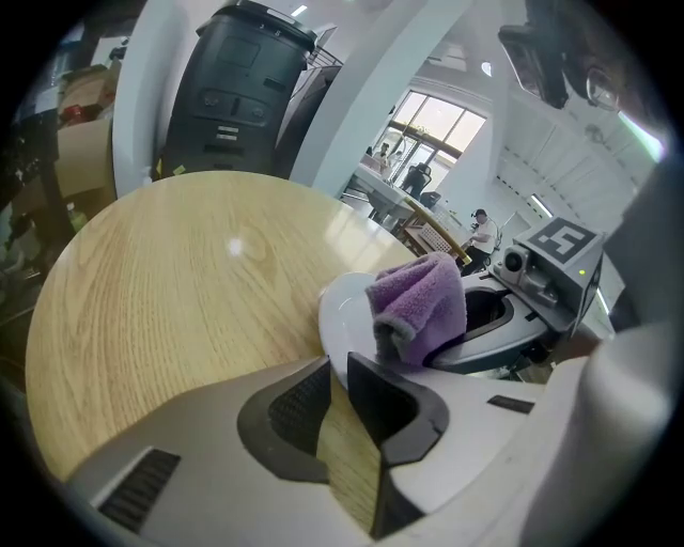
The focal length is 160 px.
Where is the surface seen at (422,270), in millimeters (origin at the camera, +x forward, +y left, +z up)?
(88, -46, 1)

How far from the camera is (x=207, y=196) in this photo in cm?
16.9

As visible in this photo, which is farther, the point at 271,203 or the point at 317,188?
the point at 317,188

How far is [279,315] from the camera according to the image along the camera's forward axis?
0.401ft

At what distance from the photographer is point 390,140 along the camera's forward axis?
440.6cm

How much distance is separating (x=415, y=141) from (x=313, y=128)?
19.039 feet

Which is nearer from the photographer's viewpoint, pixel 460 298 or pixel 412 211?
pixel 460 298

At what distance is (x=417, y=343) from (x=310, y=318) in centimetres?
8.5

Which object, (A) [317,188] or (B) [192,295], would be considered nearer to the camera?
(B) [192,295]

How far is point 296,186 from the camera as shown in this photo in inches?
13.00

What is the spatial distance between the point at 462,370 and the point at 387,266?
7.85 inches

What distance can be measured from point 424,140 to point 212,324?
661.0 centimetres

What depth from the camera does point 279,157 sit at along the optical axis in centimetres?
94.8

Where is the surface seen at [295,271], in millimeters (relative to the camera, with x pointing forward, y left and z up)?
(162, 48, 1)

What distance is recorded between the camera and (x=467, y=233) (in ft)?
2.392

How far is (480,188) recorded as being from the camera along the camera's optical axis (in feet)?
10.986

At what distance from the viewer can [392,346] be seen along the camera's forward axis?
10.1cm

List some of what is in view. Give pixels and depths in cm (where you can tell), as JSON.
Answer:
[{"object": "tall black bin", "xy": [241, 86]}, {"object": "round wooden table", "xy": [181, 287]}, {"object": "white plate", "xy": [347, 311], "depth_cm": 15.4}, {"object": "cloth", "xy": [422, 303], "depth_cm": 7.6}]
